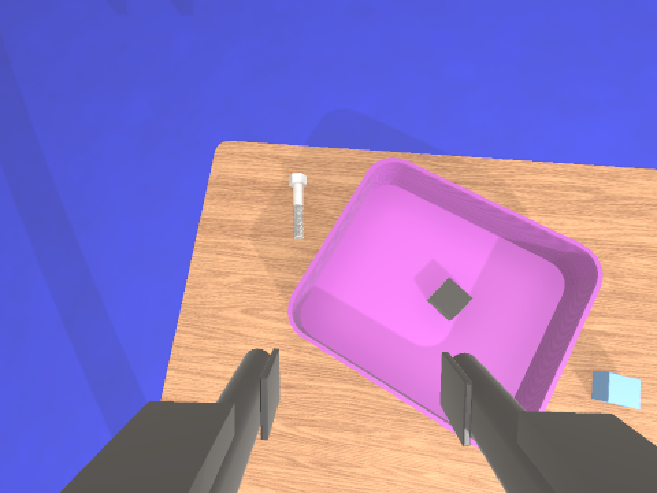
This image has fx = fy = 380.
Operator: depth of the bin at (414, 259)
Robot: 42.4 cm.
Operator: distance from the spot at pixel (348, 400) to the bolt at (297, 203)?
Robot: Roughly 21.9 cm in a straight line.
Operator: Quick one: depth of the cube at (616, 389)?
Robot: 35.6 cm from the camera.
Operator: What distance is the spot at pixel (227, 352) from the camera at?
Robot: About 41.5 cm from the camera.
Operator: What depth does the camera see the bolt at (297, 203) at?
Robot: Close to 43.8 cm.
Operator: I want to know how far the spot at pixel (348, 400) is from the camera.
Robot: 39.4 cm.
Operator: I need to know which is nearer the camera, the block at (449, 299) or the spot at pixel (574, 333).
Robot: The spot at pixel (574, 333) is the nearer one.
